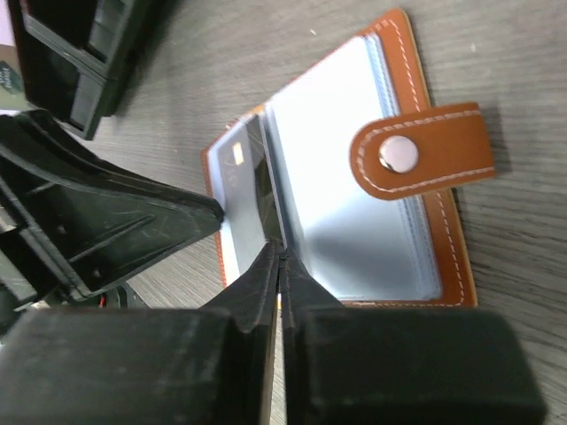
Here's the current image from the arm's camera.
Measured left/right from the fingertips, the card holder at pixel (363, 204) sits 3.1 centimetres to the right.
